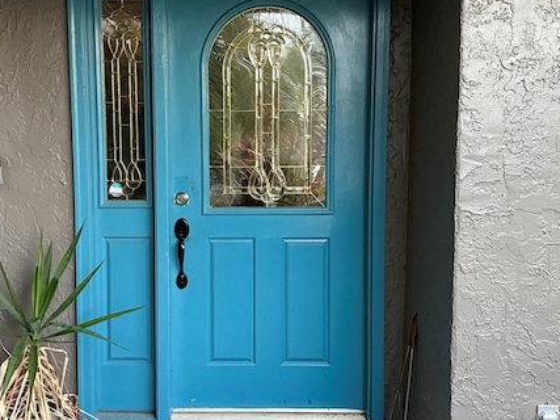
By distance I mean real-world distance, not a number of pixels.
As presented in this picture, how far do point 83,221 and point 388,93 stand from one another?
4.90ft

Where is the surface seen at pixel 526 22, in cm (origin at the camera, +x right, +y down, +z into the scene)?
(83, -64, 188)

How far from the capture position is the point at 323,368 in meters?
2.57

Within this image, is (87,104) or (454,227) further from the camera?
(87,104)

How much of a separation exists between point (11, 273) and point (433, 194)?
188cm

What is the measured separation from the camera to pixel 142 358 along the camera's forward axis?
2.52 meters

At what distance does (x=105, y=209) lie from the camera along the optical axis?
2.42 metres

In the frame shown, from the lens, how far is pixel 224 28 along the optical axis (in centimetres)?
239

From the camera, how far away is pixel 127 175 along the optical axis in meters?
2.44

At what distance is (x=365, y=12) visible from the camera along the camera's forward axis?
2.40 meters

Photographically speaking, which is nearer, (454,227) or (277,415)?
(454,227)

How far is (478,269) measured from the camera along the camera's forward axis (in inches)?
76.8

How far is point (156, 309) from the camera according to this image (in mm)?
2442

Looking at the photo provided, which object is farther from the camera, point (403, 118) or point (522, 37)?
point (403, 118)

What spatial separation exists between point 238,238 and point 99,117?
85cm

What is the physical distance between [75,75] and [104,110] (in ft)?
0.65

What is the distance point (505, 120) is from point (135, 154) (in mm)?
1539

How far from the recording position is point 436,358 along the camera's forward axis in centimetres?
214

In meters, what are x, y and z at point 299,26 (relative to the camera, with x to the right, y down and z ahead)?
(0.09, -0.83, 2.41)

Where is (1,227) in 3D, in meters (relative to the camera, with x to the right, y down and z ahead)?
(-1.26, 0.08, 2.34)

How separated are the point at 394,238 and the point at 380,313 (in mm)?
352
